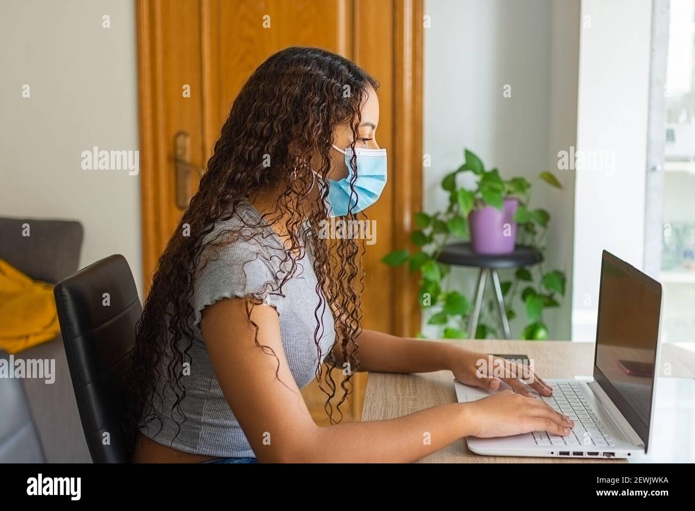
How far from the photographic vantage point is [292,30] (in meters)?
2.96

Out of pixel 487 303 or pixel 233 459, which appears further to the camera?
pixel 487 303

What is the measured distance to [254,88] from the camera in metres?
1.26

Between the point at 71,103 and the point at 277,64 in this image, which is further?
the point at 71,103

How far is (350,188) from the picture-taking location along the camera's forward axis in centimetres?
133

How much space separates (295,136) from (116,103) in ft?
6.79

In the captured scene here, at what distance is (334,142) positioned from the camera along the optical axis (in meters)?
1.28

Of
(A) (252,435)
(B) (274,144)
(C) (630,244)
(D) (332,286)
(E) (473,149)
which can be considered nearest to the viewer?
(A) (252,435)

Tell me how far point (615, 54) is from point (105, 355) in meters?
1.87

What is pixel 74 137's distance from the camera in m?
3.09

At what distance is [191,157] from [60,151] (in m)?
0.54

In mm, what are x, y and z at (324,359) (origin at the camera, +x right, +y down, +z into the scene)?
(-45, 205, 1505)

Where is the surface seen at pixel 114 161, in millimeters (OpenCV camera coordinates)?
(-956, -384, 3123)

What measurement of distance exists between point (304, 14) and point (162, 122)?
0.71m

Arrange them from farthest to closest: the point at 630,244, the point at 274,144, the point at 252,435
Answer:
the point at 630,244 → the point at 274,144 → the point at 252,435

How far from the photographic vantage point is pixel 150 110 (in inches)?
120

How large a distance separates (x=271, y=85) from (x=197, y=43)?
1913mm

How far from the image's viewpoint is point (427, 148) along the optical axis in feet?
9.74

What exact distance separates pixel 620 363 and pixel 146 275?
230cm

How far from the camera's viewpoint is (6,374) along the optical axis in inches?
94.5

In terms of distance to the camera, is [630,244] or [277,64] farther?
[630,244]

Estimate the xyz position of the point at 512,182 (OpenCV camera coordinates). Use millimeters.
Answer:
(586, -260, 2701)

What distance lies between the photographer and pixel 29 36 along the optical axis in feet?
10.0
